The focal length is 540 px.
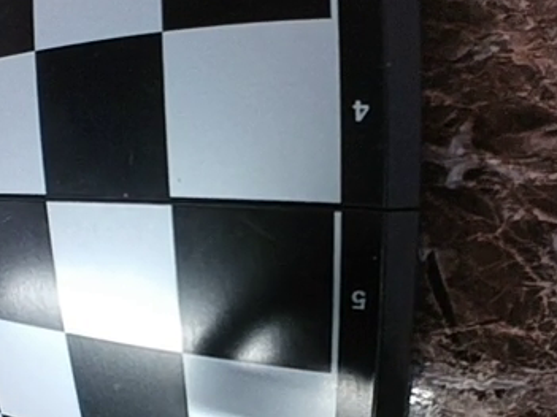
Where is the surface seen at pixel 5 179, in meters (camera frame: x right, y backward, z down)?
(-0.063, -0.115, -0.007)

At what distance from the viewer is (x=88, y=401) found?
0.122 metres

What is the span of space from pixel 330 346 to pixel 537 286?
4.4cm

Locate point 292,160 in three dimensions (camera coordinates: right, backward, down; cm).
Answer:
(0.2, -9.4, -0.8)

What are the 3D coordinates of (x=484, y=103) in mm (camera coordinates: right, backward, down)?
(39, -97, -20)

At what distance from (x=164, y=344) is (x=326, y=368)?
3.5 cm

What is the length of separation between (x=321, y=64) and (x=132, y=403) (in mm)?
85

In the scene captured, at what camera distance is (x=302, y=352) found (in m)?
0.101

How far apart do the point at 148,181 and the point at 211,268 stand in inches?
0.82

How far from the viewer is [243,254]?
10.1 cm

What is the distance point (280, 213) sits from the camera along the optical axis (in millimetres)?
97

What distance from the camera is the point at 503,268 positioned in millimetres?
102

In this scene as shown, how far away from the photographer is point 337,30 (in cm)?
8.7

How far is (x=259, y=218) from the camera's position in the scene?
98mm

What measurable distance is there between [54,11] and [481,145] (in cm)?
9.0

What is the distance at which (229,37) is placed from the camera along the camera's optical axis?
0.093m

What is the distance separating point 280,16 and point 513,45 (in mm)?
44

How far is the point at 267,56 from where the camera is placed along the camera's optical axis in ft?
0.301
